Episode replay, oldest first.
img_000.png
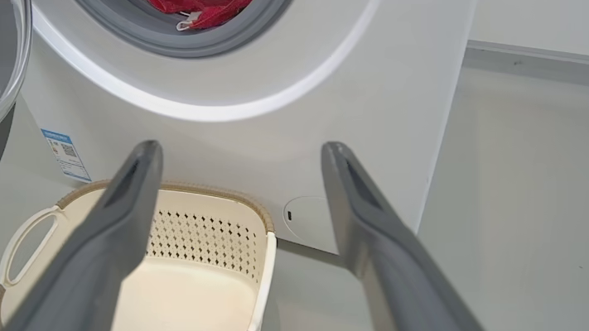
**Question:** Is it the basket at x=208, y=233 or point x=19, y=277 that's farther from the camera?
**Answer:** The basket at x=208, y=233 is farther.

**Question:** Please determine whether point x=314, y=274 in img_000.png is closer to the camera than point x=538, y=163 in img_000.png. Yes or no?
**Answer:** Yes

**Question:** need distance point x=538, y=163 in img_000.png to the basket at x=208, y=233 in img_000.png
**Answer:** About 568 mm.

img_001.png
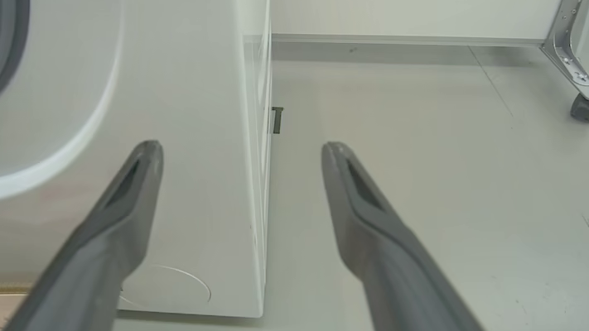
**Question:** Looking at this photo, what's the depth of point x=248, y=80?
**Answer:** Point x=248, y=80 sits about 268 mm away.

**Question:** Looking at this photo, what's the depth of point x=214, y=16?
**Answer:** Around 220 mm.

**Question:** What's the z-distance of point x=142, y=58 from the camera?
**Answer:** Somewhere near 233 mm.

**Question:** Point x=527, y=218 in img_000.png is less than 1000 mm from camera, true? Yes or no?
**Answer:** Yes

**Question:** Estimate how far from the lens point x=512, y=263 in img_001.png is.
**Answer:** 562 mm, roughly.

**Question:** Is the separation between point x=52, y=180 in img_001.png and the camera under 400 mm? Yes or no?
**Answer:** Yes

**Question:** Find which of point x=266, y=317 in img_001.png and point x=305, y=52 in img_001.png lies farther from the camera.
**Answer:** Point x=305, y=52 in img_001.png is farther.

